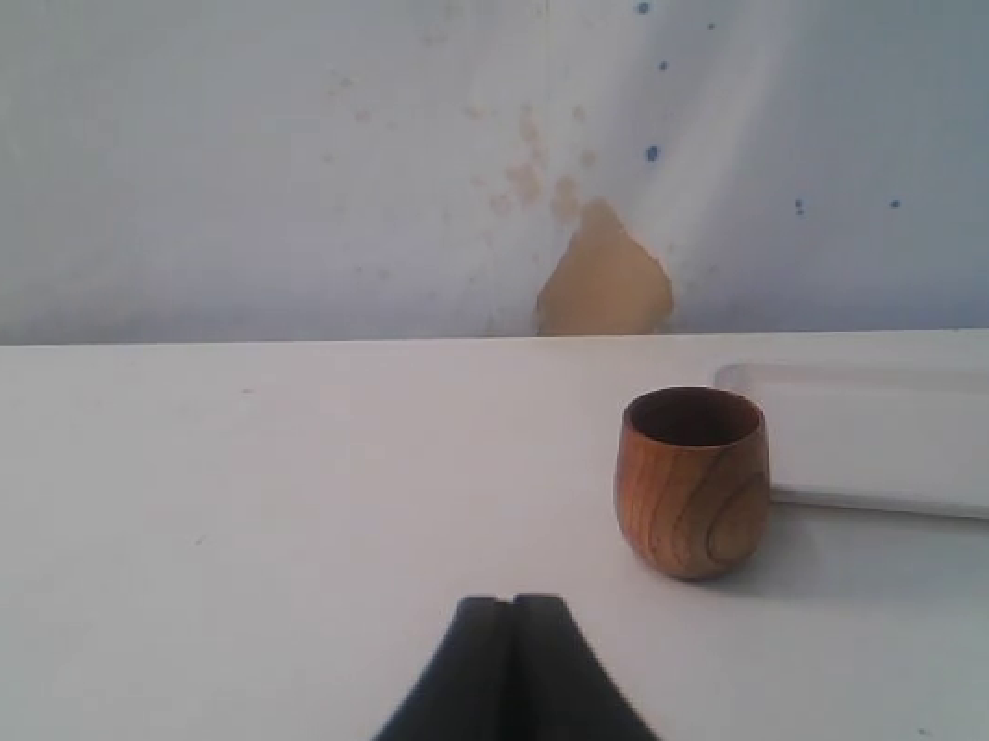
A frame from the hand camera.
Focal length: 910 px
How far away from the viewer does the white tray sit? Measure in millimeters. No need to be exact. Use a full sentence. The distance between the lens and the white tray is 557 mm.
I'm wondering how far the white tray @ (908, 439) is from the wooden cup @ (693, 454). Measure in millimeters. No need to be exact. Use a full sentence. The segment joining the wooden cup @ (693, 454) and the white tray @ (908, 439) has a length of 229 mm.
Measure the width of the wooden cup from the image. Measure in millimeters. No need to be exact. Use a full sentence. From the image, the width of the wooden cup is estimated at 70 mm.
Estimate how far from the lens the wooden cup is. Measure in millimeters. No need to be exact. Use a full sentence. The wooden cup lies at roughly 397 mm from the camera.
